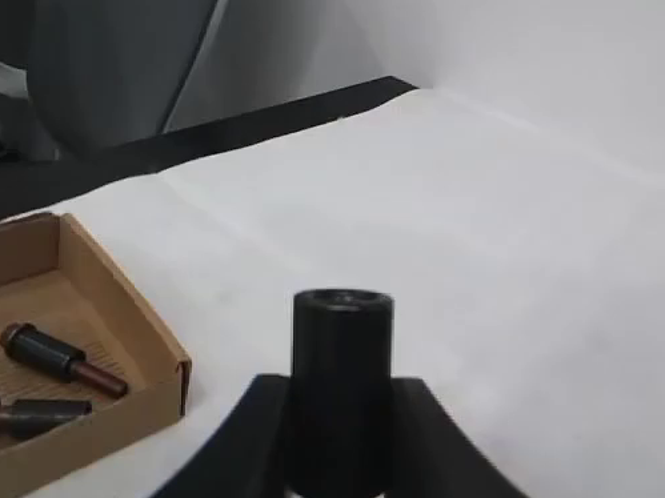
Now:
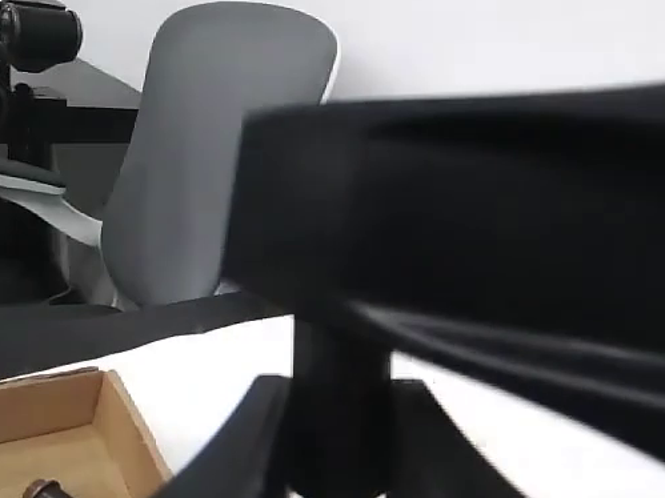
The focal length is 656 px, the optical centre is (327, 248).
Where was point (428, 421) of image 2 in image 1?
on the gripper
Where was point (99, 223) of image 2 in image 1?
[22, 72]
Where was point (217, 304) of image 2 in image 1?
[167, 143]
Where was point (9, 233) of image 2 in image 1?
out of view
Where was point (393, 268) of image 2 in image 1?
moved
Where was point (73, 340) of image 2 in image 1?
[20, 189]
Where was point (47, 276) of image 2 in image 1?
out of view
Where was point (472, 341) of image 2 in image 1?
moved
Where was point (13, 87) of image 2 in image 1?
out of view
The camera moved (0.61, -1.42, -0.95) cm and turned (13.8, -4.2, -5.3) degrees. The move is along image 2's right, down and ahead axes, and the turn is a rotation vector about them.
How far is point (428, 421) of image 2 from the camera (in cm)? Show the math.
In image 1: it moves with the camera, so can't triangulate
Depth: about 9.7 cm
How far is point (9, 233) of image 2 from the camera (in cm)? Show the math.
In image 1: out of view, so can't triangulate
Depth: about 199.3 cm
